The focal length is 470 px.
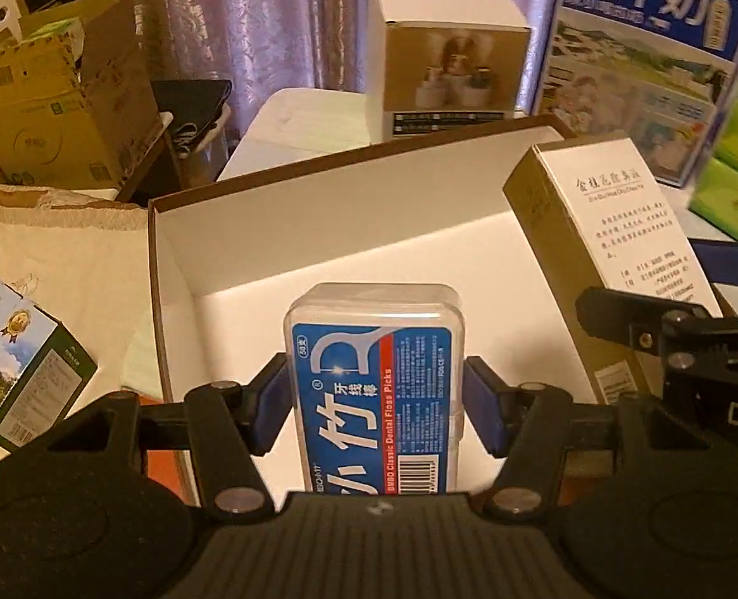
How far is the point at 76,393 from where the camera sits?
1.998 feet

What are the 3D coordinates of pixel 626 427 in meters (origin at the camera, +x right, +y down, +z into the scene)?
(0.049, 0.026, 0.079)

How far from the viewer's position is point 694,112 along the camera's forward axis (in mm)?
403

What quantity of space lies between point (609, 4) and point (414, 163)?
26.8 cm

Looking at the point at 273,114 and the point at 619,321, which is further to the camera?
the point at 273,114

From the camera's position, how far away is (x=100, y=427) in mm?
85

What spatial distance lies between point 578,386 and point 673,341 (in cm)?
20.9

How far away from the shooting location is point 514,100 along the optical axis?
403 mm

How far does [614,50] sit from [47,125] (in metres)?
1.066

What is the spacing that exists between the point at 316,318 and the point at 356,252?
0.297m

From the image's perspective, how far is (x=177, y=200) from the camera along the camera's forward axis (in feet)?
1.003

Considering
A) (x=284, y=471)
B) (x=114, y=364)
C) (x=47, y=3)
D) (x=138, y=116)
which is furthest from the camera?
(x=47, y=3)

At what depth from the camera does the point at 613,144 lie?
0.179m

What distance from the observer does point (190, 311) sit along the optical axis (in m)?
0.363

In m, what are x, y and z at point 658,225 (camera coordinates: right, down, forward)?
(0.119, -0.028, 0.166)

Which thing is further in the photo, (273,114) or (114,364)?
(114,364)

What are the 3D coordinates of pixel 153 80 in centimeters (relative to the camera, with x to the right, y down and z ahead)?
(-82.0, -80.0, 149.9)

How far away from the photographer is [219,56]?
1.424 meters

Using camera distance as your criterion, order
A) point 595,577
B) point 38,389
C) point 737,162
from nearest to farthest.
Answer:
point 595,577 < point 737,162 < point 38,389

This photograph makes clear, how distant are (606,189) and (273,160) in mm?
405

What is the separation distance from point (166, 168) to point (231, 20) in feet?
1.842

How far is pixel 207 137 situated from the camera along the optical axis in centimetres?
133.5

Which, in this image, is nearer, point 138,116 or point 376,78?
point 376,78
